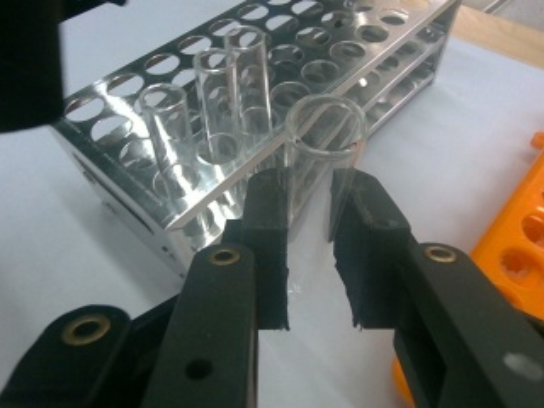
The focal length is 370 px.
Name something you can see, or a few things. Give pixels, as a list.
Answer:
- silver metal rack (135, 211)
- clear test tube (323, 138)

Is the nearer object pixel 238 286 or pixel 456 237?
pixel 238 286

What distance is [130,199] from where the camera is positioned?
0.151 m

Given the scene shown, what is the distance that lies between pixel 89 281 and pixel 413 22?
237 mm

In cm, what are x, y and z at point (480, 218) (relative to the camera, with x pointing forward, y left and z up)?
(21.5, -12.4, -0.9)

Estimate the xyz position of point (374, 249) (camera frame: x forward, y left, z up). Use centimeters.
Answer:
(7.7, -2.2, -0.9)

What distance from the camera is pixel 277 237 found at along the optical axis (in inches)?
3.03

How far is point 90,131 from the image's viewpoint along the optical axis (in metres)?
0.172

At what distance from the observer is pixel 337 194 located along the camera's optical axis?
0.082 metres

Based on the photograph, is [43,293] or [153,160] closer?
[153,160]

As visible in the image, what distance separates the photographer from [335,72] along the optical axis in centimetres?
18.7

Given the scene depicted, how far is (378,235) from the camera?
0.250 ft

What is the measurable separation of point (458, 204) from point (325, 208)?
17.1 cm

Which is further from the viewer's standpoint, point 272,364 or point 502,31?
point 502,31

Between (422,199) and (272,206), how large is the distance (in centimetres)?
17.0

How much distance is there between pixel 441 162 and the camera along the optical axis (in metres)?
0.243

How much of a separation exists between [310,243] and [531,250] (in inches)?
4.33

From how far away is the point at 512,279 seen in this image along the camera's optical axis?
0.144 metres
